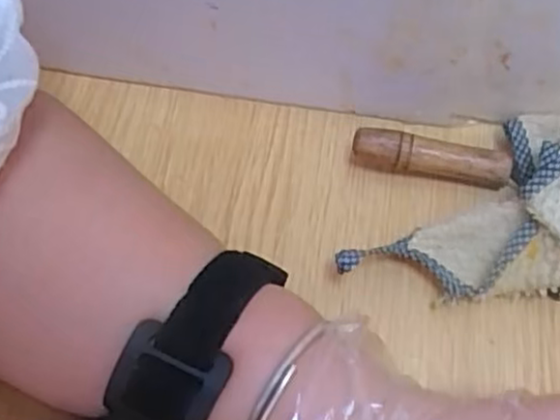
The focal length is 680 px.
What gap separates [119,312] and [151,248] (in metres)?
0.025

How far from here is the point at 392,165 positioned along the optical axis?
318 mm

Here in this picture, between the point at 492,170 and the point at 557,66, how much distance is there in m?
0.055

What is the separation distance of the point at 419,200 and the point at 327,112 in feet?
0.222

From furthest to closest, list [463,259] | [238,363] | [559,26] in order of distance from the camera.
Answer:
[463,259] > [559,26] > [238,363]

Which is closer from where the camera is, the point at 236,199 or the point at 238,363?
the point at 238,363

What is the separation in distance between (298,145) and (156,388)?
0.154 metres

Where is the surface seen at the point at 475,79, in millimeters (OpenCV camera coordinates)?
(91, -61, 312)

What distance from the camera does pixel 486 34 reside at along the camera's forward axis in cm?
28.2

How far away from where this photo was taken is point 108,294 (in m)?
0.240

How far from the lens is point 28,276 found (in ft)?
0.797

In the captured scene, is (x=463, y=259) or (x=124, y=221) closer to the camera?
(x=124, y=221)

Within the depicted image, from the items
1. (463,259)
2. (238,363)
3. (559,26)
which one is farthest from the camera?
(463,259)

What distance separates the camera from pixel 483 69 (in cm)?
30.4

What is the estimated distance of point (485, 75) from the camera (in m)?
0.309

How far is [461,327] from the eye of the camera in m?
0.296

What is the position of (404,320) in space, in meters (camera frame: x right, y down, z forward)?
(0.056, 0.050, 0.300)

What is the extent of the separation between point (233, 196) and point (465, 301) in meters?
0.120

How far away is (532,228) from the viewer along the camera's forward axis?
0.288 meters

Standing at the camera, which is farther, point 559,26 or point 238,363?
point 559,26

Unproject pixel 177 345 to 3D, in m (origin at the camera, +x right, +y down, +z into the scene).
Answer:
(-0.034, 0.046, 0.234)

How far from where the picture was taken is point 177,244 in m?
0.255

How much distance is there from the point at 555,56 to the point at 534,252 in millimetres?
86
